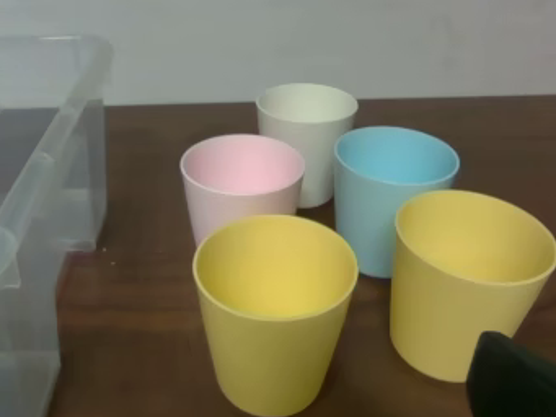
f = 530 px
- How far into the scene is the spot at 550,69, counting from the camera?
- 63.6 centimetres
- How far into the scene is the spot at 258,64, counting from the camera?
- 57.6 centimetres
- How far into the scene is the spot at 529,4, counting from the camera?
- 58.7 centimetres
